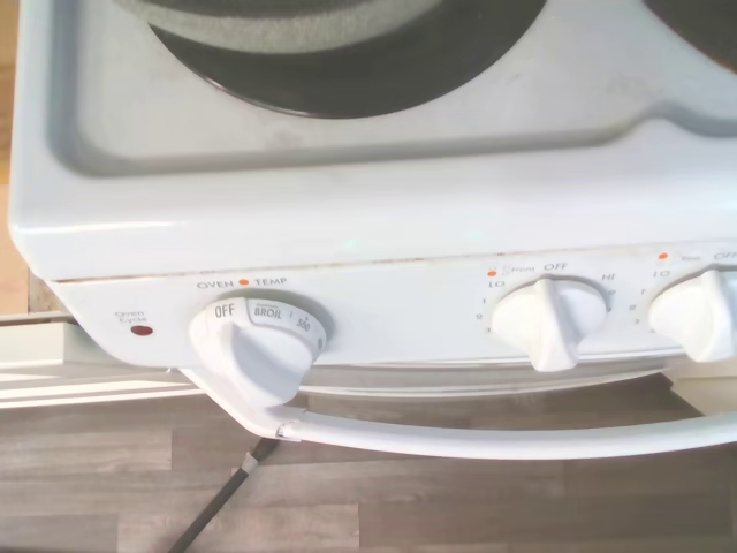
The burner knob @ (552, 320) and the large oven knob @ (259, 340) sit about 124 mm from each other.
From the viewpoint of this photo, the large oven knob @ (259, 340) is 297 mm away.
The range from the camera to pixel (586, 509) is 1153 mm.
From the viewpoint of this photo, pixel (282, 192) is 263 mm away.
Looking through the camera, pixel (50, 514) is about 1171 mm away.
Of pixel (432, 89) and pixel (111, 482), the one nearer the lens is pixel (432, 89).
